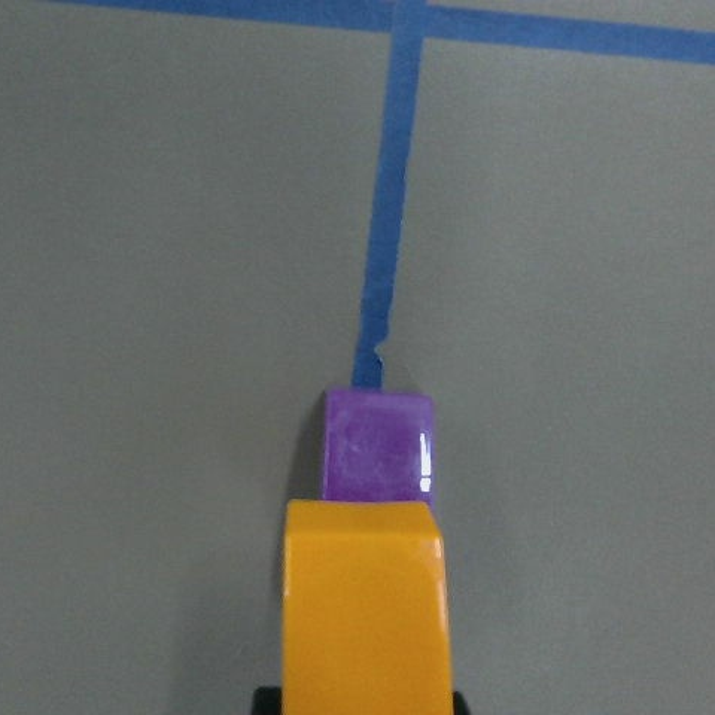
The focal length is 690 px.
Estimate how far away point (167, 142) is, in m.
0.218
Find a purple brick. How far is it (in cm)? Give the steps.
Location: (379, 432)
Edges: (326, 444), (433, 446)
Size in pixels = sqrt((433 - 326)**2 + (446 - 444)**2) = 107 px
Actual size ~ 3.1 cm
Distance from the camera = focal length * actual size / size in pixels = 690 * 3.1 / 107 = 20.0 cm
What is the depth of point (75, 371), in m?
0.222
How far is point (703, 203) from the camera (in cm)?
21.6
